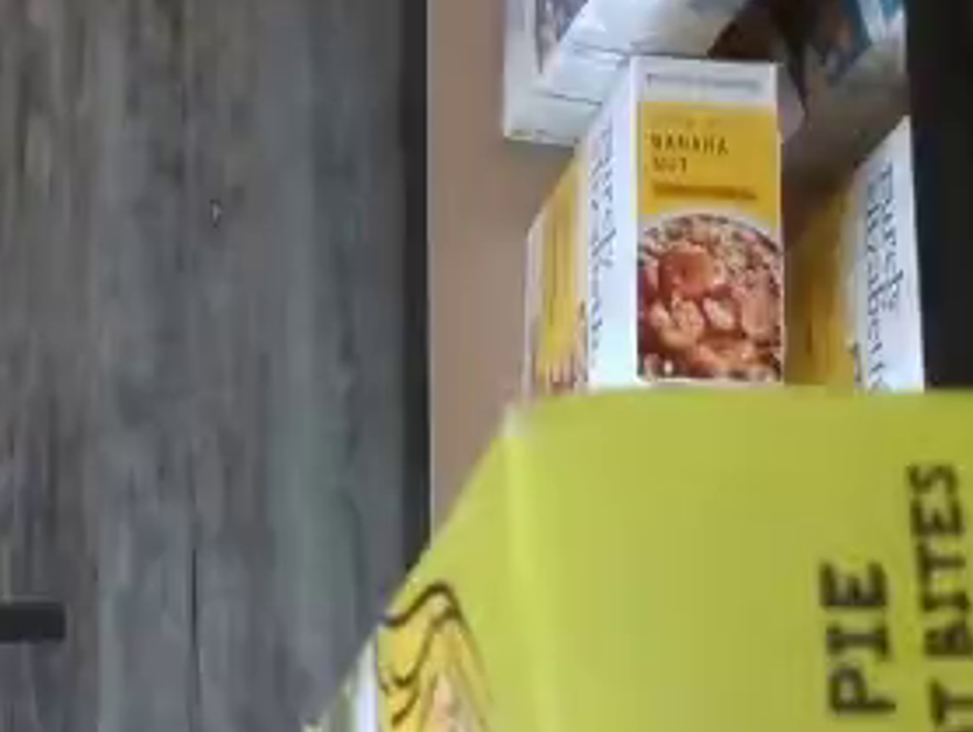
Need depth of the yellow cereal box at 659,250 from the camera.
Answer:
around 80.9 cm
